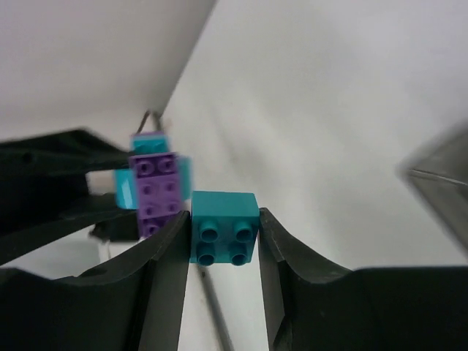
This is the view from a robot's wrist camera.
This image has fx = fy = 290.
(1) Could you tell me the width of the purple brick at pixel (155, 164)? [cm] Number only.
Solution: 1.5
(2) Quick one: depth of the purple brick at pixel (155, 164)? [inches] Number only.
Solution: 8.0
